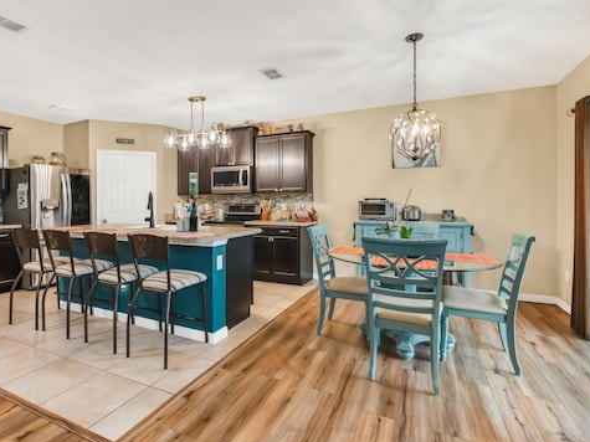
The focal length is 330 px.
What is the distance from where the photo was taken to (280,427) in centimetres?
189

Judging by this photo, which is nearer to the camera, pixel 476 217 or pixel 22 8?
pixel 22 8

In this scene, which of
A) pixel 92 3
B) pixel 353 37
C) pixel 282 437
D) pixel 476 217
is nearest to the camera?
pixel 282 437

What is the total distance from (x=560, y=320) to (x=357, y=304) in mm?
2036

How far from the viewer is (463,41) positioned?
300 cm

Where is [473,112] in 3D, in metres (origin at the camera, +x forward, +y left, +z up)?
(4.55, -2.34, 1.46)

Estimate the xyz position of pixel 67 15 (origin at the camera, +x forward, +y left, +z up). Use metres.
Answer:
(2.31, 1.74, 1.58)

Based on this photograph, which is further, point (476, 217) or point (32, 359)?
point (476, 217)

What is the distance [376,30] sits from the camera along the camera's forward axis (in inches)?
108

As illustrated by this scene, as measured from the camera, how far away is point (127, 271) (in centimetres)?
279

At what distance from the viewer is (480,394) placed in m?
2.29

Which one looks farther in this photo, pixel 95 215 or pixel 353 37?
pixel 95 215

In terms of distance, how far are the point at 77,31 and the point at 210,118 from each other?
2912 millimetres

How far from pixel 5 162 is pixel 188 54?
3.60m

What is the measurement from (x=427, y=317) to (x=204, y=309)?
1.75m

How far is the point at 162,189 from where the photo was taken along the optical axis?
5.79 m

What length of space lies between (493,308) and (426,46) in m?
2.30

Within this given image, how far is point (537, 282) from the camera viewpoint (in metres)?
4.42

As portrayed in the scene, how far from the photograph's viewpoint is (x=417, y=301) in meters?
2.43

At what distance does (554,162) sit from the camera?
14.0ft

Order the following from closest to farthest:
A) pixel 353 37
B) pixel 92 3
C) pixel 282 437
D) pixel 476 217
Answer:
pixel 282 437
pixel 92 3
pixel 353 37
pixel 476 217

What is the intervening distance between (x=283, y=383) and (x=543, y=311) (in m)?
3.37

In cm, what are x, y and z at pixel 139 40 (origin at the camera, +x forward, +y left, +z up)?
(273, 138, 160)
